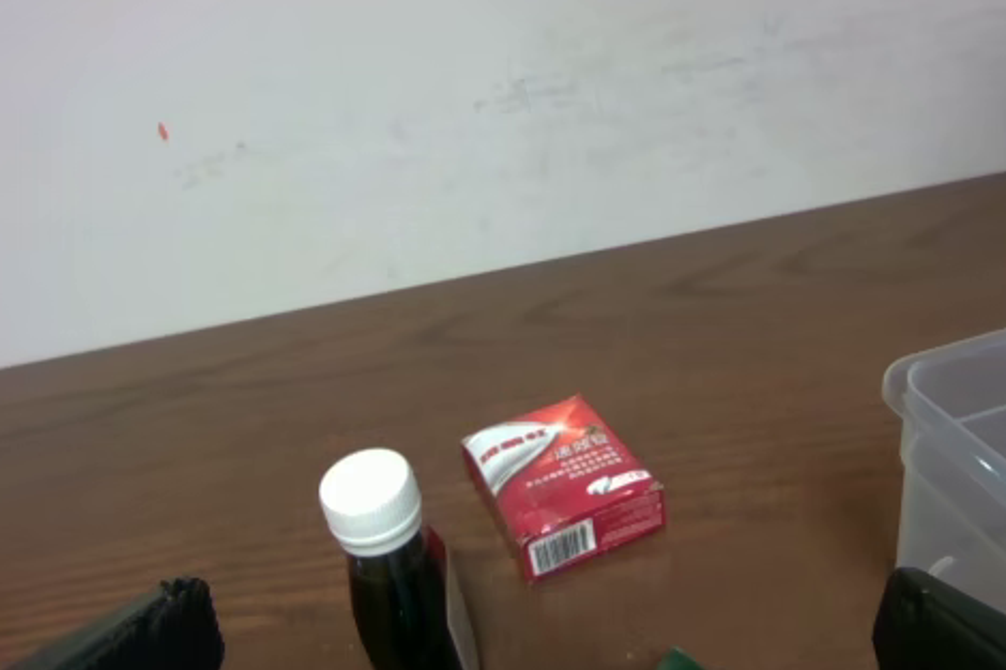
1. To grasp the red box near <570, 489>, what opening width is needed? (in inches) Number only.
2.6
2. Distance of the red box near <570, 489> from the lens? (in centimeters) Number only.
31.6
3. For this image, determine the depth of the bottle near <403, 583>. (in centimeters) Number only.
22.7
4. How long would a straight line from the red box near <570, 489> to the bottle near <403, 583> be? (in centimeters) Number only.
10.9
